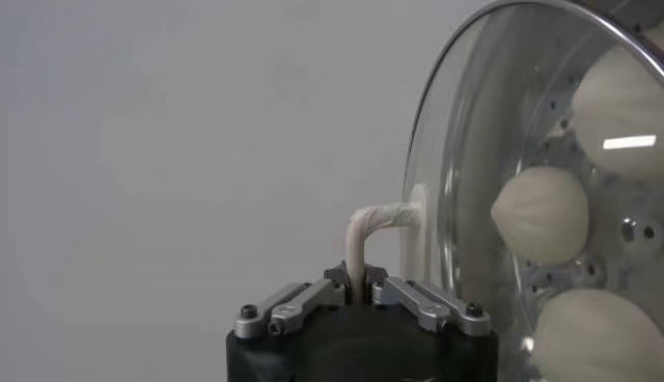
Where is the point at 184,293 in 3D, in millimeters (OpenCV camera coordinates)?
(-244, 164, 553)

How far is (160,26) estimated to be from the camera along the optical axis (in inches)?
21.16

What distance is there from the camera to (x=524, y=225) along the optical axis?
24.6cm

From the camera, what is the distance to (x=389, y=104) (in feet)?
1.869

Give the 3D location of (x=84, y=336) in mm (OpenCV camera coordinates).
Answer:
(-402, 232, 545)

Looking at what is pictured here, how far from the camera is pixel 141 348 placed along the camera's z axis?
552 mm

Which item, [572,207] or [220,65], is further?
[220,65]

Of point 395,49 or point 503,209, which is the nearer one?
point 503,209

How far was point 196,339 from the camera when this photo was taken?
1.824 ft

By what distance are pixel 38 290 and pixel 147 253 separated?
178 millimetres

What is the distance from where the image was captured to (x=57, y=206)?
527 mm

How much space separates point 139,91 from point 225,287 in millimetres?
341

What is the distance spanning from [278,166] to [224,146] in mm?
92

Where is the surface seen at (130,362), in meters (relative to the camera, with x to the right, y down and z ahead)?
(-0.332, 0.277, 0.551)

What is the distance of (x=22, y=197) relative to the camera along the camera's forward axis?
52.4cm

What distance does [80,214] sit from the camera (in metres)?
0.529

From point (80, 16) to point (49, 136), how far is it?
0.193m

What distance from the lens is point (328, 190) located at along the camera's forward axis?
1.856 ft

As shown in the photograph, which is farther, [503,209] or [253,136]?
[253,136]

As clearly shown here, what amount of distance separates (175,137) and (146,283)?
24.0 centimetres

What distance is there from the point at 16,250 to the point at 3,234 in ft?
0.103
